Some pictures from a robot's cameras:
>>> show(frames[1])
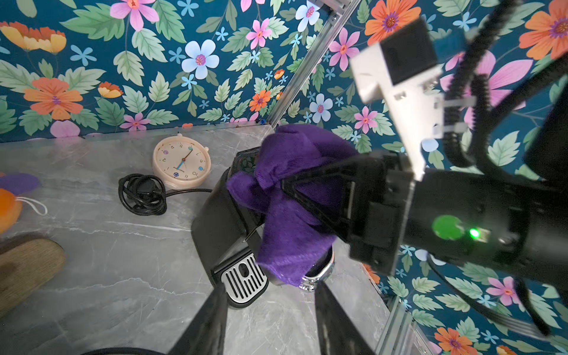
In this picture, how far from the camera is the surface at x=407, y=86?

Approximately 12 cm.

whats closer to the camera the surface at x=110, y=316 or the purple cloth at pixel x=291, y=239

Looks like the purple cloth at pixel x=291, y=239.

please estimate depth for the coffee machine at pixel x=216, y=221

That's 34 cm.

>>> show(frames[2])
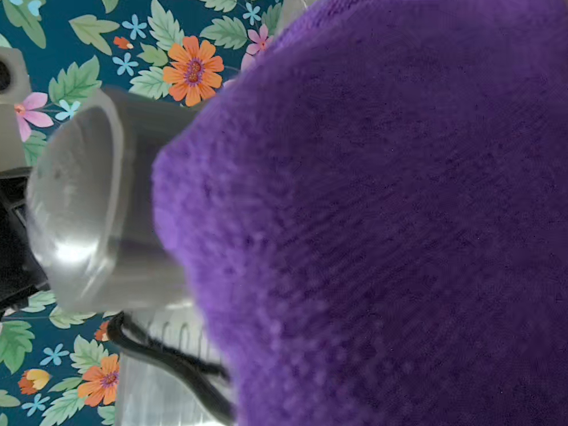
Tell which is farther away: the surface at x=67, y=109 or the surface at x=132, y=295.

The surface at x=67, y=109 is further away.

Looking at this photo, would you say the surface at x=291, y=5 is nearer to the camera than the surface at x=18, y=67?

No

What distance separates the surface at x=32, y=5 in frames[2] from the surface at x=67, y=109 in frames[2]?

Around 12 cm, point to point.

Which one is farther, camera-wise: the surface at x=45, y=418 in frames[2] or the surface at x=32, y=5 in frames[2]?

The surface at x=45, y=418 in frames[2] is farther.

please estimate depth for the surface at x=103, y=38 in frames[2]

The camera is 63 cm from the surface at x=103, y=38 in frames[2].

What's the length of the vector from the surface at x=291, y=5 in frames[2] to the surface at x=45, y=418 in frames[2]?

approx 74 cm

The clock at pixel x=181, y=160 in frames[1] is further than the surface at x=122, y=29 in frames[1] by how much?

Just about 13 cm.

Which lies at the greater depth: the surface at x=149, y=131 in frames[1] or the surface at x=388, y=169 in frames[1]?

The surface at x=149, y=131 in frames[1], I'd say.

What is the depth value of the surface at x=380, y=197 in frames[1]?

Somewhere near 13 cm.

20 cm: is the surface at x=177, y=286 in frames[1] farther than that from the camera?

Yes

